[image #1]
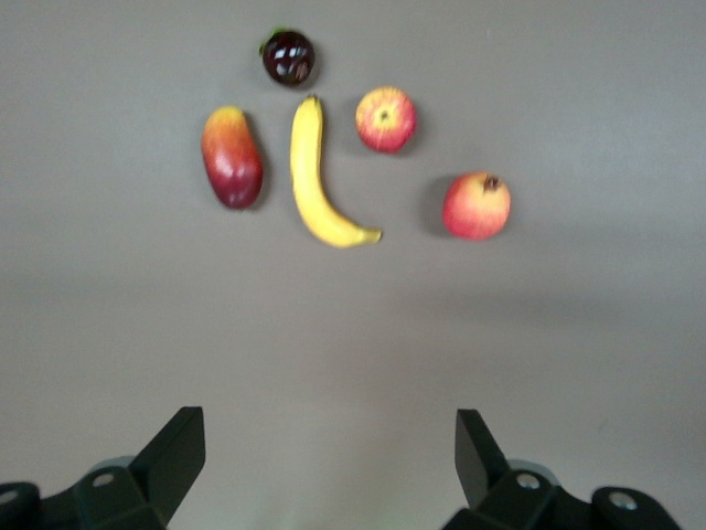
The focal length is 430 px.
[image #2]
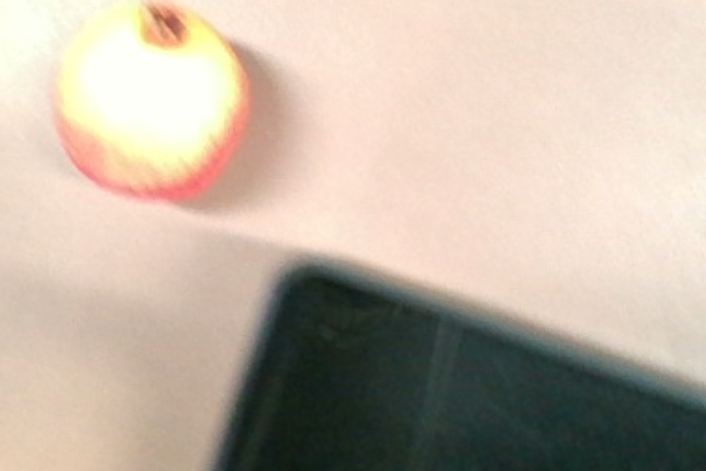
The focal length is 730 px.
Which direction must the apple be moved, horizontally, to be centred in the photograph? right
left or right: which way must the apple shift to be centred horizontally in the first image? left
